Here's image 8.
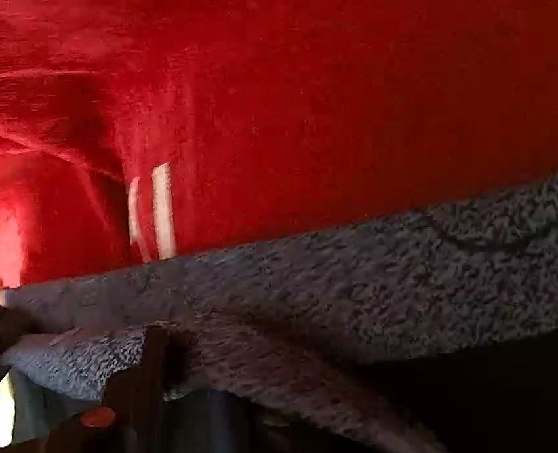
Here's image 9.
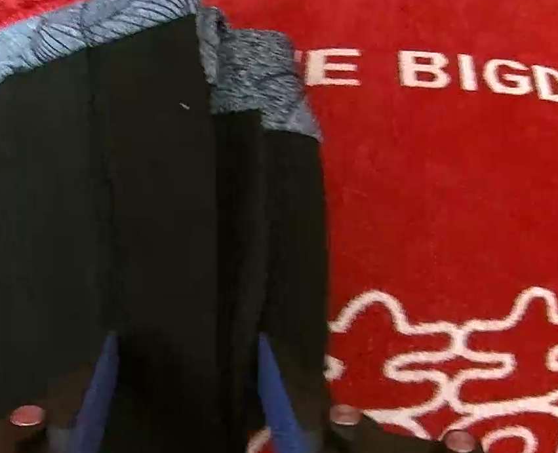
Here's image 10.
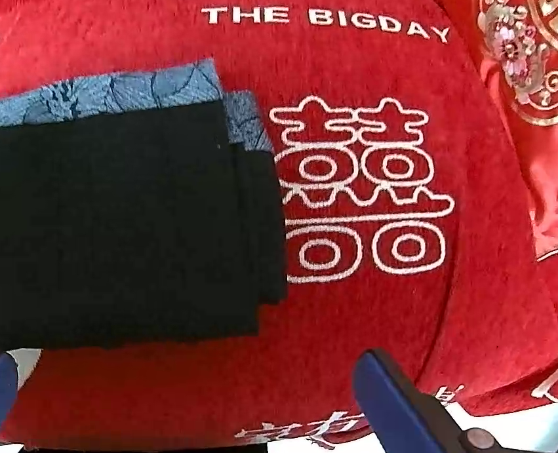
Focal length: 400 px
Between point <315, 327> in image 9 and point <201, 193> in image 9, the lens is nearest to point <201, 193> in image 9.
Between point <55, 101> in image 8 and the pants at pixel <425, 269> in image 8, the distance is 7 inches.
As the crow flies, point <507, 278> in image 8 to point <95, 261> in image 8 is 10 inches.
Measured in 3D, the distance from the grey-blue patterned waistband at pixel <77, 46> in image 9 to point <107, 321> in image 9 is 4 inches.
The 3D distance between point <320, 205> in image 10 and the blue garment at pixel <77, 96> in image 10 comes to 8 inches.
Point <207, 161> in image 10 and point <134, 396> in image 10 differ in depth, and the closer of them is point <207, 161> in image 10.
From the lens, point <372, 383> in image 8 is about 4 inches away.
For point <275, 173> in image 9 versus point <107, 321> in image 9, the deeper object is point <275, 173> in image 9.
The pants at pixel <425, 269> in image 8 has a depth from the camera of 4 inches.
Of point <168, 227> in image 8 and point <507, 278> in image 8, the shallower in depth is point <507, 278> in image 8.
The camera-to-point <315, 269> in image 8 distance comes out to 4 inches.
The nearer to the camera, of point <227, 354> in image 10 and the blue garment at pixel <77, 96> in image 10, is the blue garment at pixel <77, 96> in image 10.
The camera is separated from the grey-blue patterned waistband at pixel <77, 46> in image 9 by 5 inches.
